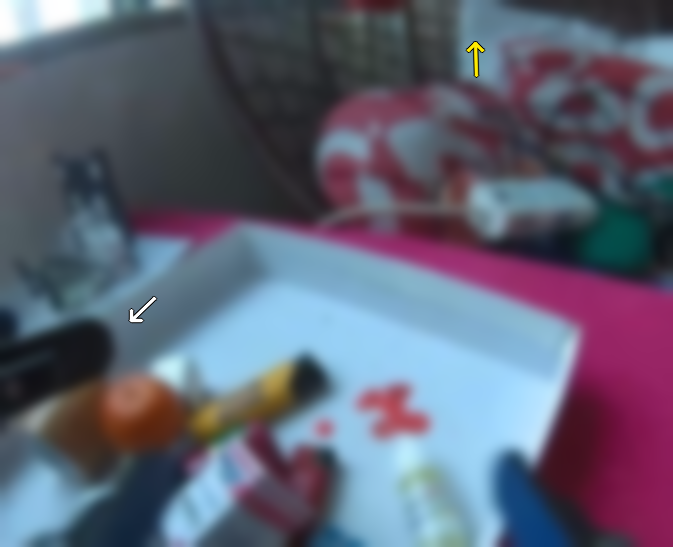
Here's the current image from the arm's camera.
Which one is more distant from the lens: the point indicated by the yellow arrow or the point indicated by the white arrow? The point indicated by the yellow arrow
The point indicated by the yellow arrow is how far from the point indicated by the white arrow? 72.2 cm
